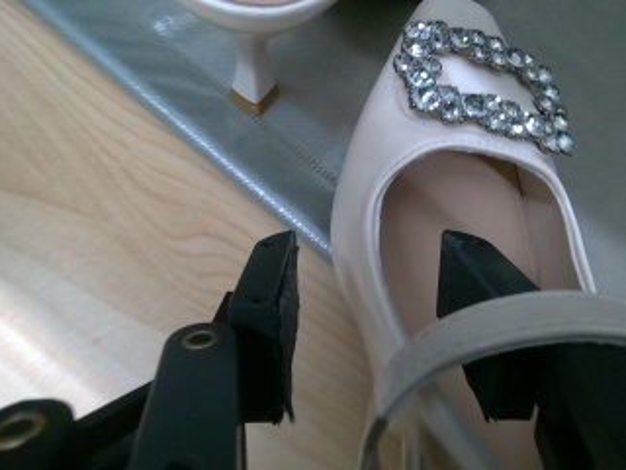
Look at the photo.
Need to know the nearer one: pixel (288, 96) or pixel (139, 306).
pixel (139, 306)
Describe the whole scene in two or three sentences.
A black two-fingered gripper is positioned over a white shoe with a sparkly rhinestone buckle and a strap, with one finger over the shoe's opening and the other outside it. Part of another white heeled shoe shows at the top. There's a grey-green mat with a shiny edge on a pale wooden surface.
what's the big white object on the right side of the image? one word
Shoe
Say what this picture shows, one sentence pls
A black robot gripper reaching around the side of a white shoe with a rhinestone buckle, with part of a second heeled shoe behind it on a grey-green mat over light wood.
